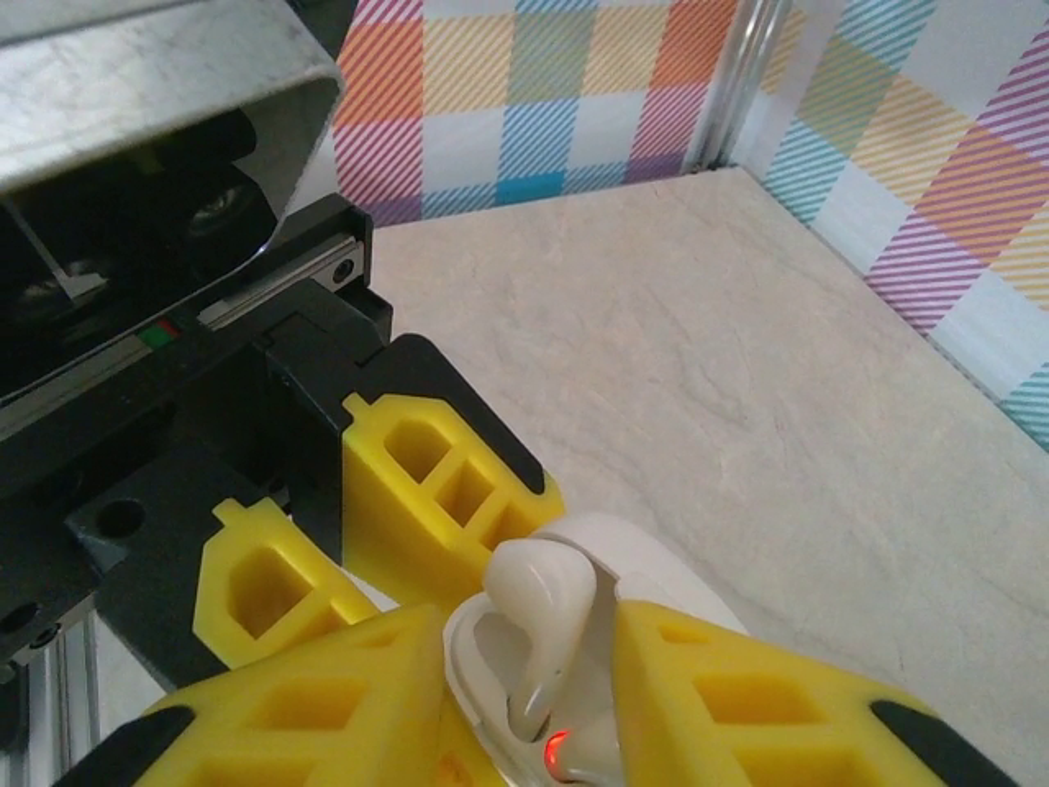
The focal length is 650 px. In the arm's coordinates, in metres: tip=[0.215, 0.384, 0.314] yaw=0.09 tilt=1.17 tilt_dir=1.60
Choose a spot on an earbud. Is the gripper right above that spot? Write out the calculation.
Earbud: pixel (541, 582)
Where the gripper would land: (527, 638)
Offset right in the image: about 0.000 m
Offset up in the image: about 0.004 m
Image right, in the arm's axes = (cos(yaw), sin(yaw)) = (cos(0.09), sin(0.09)) = (0.996, 0.090)
Image up, in the arm's axes = (-sin(yaw), cos(yaw)) = (-0.090, 0.996)
Move = offset right * image right + offset up * image up = 0.000 * (0.996, 0.090) + 0.004 * (-0.090, 0.996) = (0.000, 0.004) m
Goal = tip + move = (0.215, 0.384) + (0.000, 0.004) = (0.215, 0.388) m
Distance to move = sqrt(0.000^2 + 0.004^2) = 0.004 m
Lined up (within 0.02 m)? 0.004 < 0.02, so yes
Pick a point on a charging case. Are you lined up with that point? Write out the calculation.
Charging case: pixel (485, 648)
Where the gripper would land: (527, 638)
Offset right in the image: about -0.005 m
Offset up in the image: about 0.000 m
Image right, in the arm's axes = (cos(yaw), sin(yaw)) = (cos(0.09), sin(0.09)) = (0.996, 0.090)
Image up, in the arm's axes = (-sin(yaw), cos(yaw)) = (-0.090, 0.996)
Move = offset right * image right + offset up * image up = -0.005 * (0.996, 0.090) + 0.000 * (-0.090, 0.996) = (-0.005, 0.000) m
Goal = tip + move = (0.215, 0.384) + (-0.005, 0.000) = (0.210, 0.384) m
Distance to move = sqrt((-0.005)^2 + 0.000^2) = 0.005 m
Lined up (within 0.02 m)? 0.005 < 0.02, so yes
